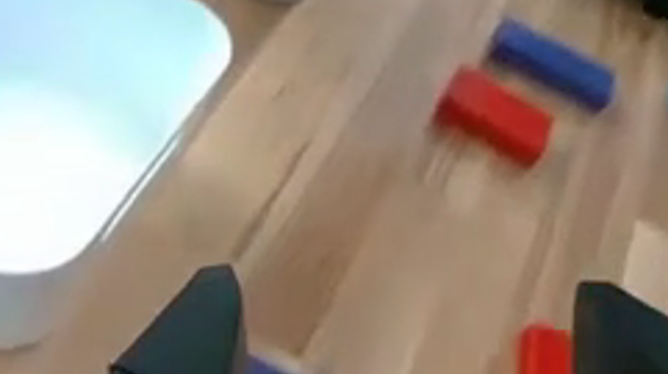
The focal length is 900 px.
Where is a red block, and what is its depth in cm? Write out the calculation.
Pixel: (483, 109)
Endpoints: (448, 91), (547, 141)
Span in pixels = √((547 - 448)² + (141 - 91)²) = 111 px
True span ≈ 6.1 cm
Distance = focal length × true span / span in pixels = 900 × 6.1 / 111 = 49.5 cm
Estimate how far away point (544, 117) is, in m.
0.498
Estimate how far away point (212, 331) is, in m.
0.082
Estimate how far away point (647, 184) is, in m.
0.522
